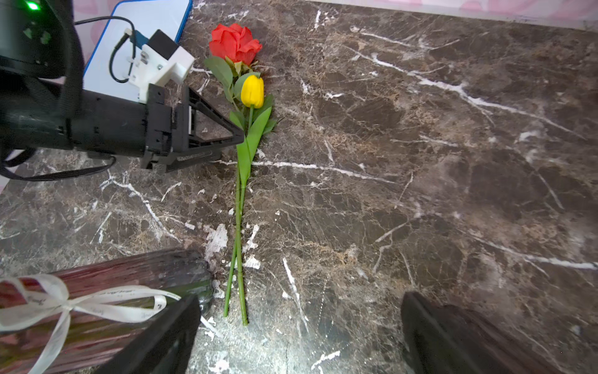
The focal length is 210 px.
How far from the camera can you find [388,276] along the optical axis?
251 millimetres

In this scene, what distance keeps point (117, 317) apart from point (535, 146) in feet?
1.53

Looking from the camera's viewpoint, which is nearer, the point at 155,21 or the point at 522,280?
the point at 522,280

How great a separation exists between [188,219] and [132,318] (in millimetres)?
163

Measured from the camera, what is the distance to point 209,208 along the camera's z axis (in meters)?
0.32

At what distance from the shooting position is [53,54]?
17.0cm

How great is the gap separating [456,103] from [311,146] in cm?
20.8

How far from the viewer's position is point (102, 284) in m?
0.16

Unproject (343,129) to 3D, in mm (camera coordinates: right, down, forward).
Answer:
(69, -81, 312)

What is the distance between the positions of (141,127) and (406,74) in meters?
0.36

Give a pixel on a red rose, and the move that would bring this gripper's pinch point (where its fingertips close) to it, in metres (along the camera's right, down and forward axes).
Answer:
[234,43], offset (-0.099, -0.264, 0.237)

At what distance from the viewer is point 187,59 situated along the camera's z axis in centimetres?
26.1

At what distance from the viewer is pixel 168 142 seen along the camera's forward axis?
0.21 m

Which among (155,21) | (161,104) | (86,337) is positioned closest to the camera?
(86,337)

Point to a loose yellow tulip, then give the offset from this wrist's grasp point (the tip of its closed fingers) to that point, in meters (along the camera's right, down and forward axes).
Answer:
(252,91), offset (-0.069, -0.188, 0.225)

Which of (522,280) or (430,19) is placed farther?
(430,19)

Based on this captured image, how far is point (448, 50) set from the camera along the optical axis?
314mm

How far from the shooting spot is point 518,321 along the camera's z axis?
21.9 cm

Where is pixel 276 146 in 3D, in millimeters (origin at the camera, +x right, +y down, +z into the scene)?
(-31, -60, 325)
